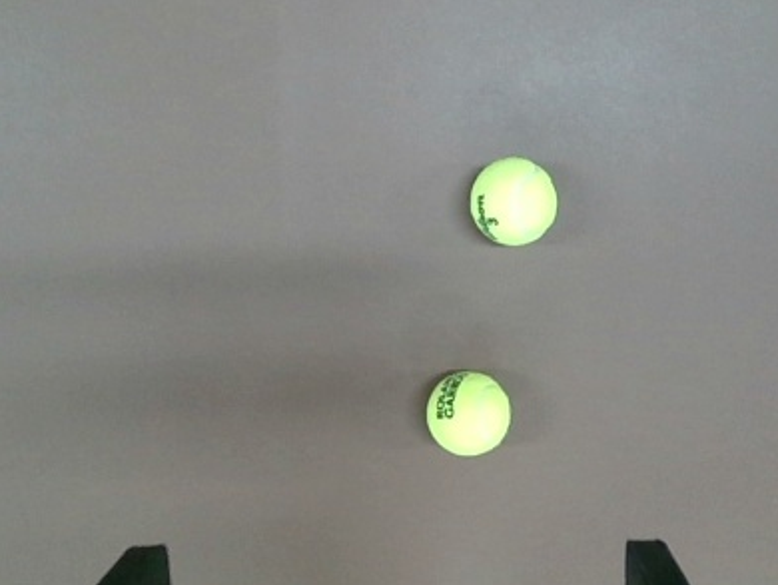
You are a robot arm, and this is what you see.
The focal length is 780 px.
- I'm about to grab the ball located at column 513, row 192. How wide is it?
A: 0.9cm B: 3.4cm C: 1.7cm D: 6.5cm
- D
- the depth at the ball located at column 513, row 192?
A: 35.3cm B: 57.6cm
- B
